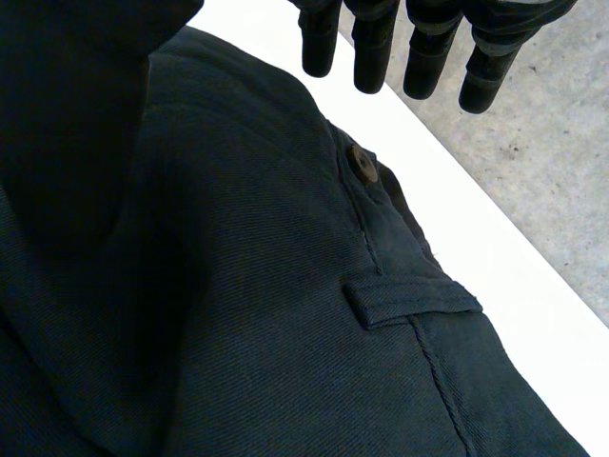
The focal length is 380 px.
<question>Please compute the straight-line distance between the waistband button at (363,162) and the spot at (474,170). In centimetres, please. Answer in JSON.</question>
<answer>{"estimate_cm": 53.5}</answer>
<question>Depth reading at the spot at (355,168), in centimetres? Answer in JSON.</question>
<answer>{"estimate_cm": 14.9}</answer>
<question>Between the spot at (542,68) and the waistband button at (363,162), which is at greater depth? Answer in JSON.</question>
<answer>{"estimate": "spot at (542,68)"}</answer>
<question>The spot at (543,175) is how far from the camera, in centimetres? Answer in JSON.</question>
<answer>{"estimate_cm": 56.2}</answer>
